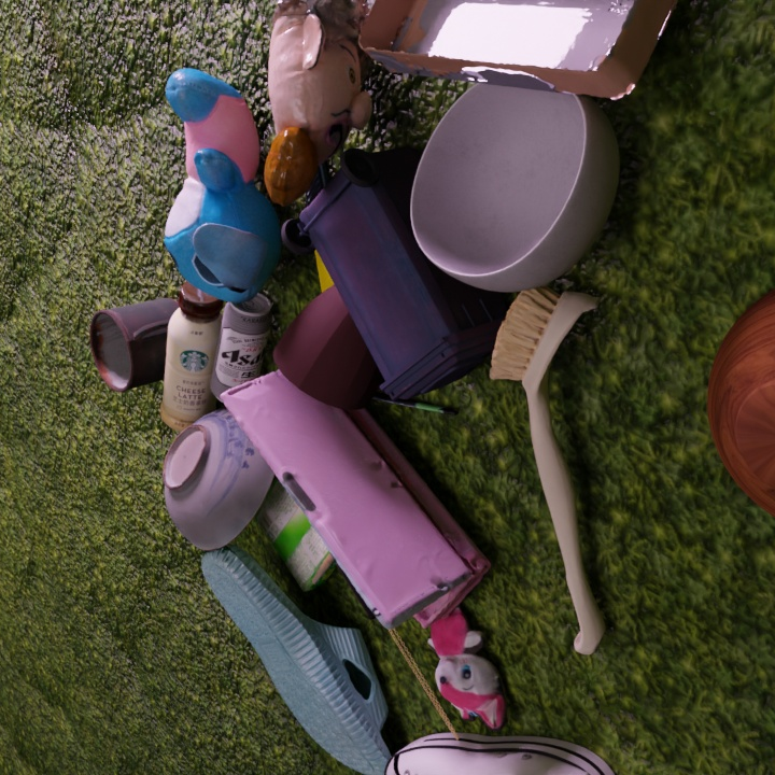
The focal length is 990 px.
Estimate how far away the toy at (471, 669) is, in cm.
80.2
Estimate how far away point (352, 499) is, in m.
0.73
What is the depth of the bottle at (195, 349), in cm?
96.0
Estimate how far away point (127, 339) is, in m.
0.96
